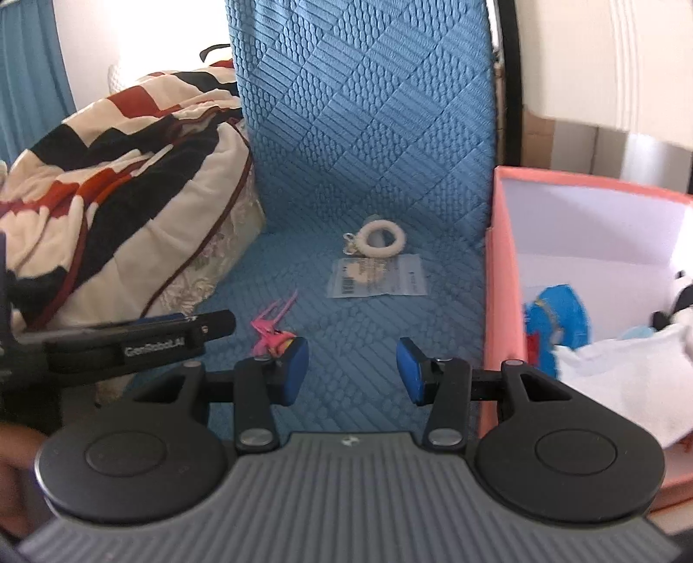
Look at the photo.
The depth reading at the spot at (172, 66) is 114.8 cm.
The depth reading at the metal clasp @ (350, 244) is 42.1 cm.
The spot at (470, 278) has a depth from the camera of 35.9 cm.
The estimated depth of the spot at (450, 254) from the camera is 39.9 cm.
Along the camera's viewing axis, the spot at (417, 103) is 33.9 cm out.
